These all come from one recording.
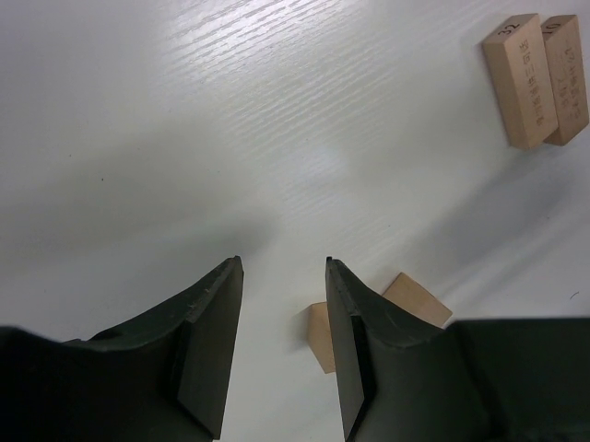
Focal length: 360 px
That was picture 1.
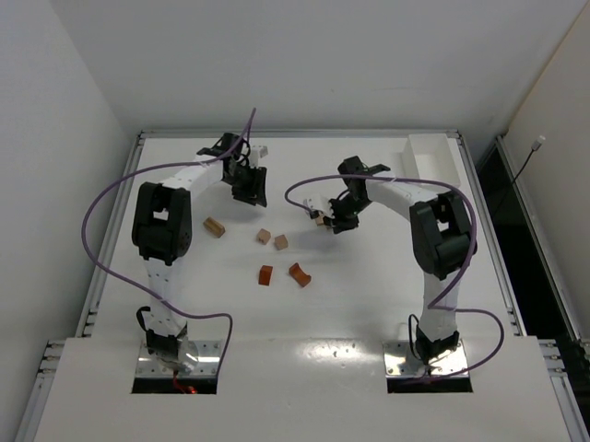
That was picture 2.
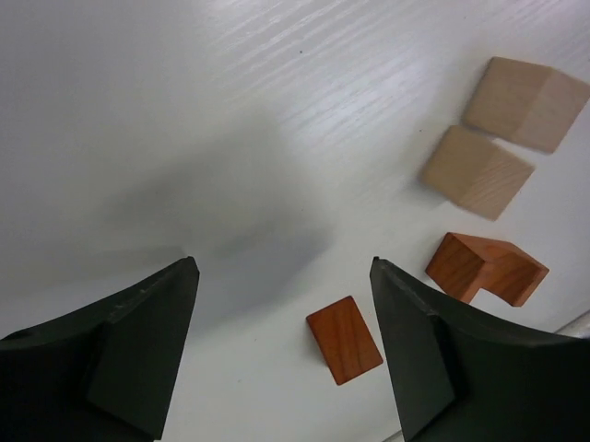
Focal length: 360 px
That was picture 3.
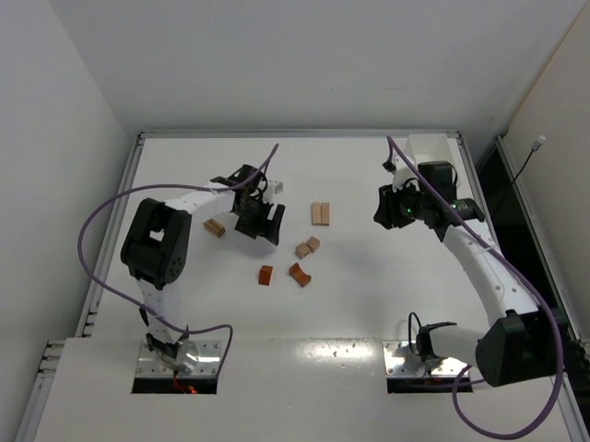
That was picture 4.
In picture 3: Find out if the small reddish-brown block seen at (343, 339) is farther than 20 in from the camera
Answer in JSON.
{"estimate": false}
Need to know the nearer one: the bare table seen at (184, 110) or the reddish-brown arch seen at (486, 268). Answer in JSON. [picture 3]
{"estimate": "bare table"}
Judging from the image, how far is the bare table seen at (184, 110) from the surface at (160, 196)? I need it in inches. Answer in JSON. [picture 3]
{"estimate_in": 1.4}
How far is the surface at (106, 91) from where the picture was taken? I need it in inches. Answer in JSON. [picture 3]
{"estimate_in": 4.6}
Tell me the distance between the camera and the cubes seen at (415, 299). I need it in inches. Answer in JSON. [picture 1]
{"estimate_in": 9.0}
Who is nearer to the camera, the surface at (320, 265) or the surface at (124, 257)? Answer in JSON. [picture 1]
{"estimate": "surface at (124, 257)"}
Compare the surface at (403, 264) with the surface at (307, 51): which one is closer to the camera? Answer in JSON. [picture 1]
{"estimate": "surface at (307, 51)"}
